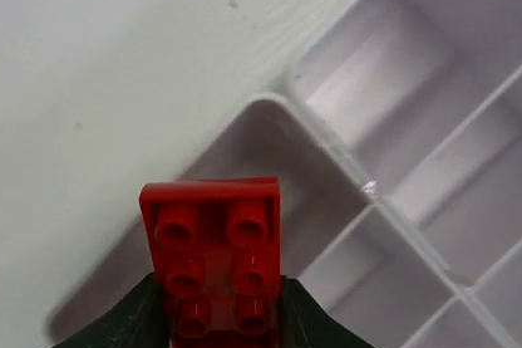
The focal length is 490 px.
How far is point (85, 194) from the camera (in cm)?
26.5
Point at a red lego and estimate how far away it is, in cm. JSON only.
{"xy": [213, 251], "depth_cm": 12.6}
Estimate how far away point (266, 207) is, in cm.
11.9
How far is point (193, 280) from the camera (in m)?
0.13
